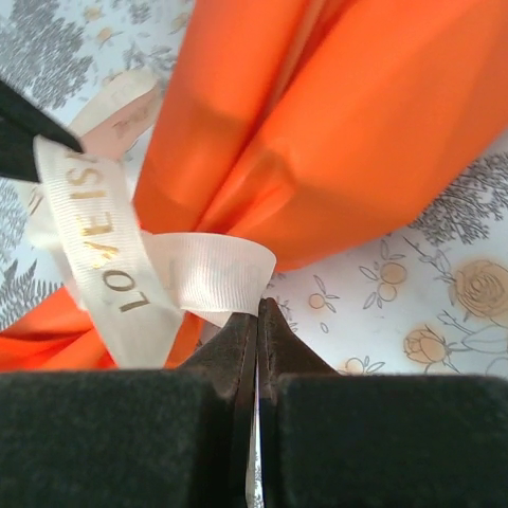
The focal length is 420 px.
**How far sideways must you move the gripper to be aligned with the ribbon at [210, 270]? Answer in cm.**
1.5 left

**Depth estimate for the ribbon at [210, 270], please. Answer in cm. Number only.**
12.7

